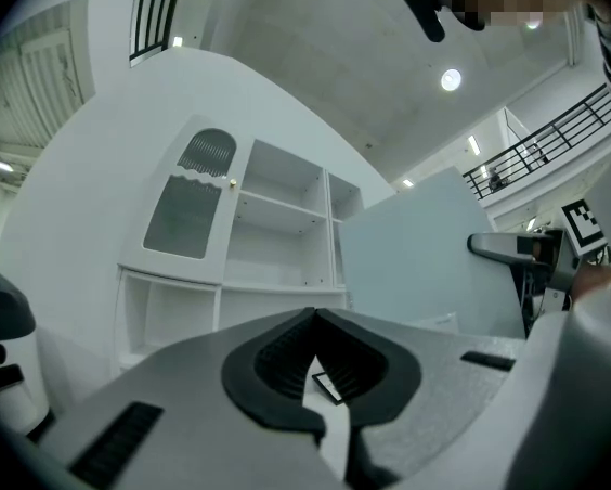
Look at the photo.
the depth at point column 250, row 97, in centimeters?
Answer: 107.2
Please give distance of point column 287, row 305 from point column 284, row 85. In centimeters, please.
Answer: 467.2
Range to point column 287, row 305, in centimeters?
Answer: 76.2
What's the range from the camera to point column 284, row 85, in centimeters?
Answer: 290.8
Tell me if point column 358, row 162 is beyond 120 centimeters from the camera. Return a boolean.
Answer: True
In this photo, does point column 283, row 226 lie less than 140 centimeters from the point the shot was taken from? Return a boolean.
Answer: True
